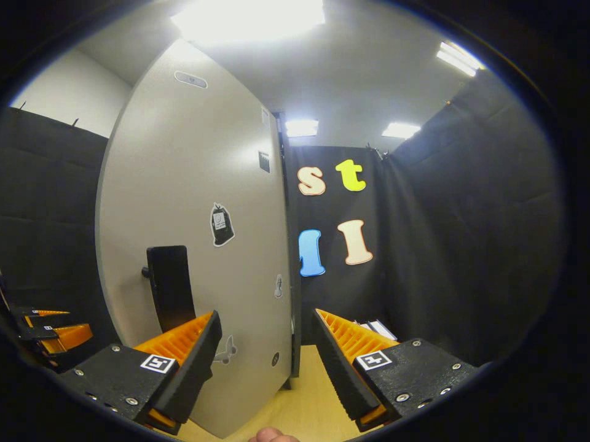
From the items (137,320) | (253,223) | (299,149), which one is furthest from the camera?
(299,149)

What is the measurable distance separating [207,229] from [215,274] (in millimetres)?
57

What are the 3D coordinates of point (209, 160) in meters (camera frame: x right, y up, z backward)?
(-0.099, 0.084, -0.210)

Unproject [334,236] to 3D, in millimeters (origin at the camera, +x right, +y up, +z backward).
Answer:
(235, -103, -1142)

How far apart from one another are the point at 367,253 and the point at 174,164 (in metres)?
1.12

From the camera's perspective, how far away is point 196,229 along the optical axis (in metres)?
0.18

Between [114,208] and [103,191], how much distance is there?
17 mm

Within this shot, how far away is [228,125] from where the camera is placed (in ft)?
0.83

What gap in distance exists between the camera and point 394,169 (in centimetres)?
118.5

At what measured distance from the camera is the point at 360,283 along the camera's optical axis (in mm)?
1036

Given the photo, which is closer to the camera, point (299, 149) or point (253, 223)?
point (253, 223)

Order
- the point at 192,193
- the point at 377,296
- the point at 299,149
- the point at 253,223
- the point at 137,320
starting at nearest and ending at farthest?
the point at 137,320, the point at 192,193, the point at 253,223, the point at 377,296, the point at 299,149

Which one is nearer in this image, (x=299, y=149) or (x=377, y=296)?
(x=377, y=296)

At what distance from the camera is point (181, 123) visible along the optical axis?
16.5cm

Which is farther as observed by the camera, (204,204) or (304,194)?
(304,194)

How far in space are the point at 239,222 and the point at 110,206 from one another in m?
0.17

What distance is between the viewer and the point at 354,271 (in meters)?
1.06

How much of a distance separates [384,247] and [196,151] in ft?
3.78

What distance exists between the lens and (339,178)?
1.29 metres

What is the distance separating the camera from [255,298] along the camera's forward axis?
27.3cm

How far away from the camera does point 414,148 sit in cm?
91.7

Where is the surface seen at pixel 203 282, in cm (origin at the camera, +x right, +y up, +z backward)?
(-9.1, -7.2, -17.6)

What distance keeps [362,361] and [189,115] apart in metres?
0.29
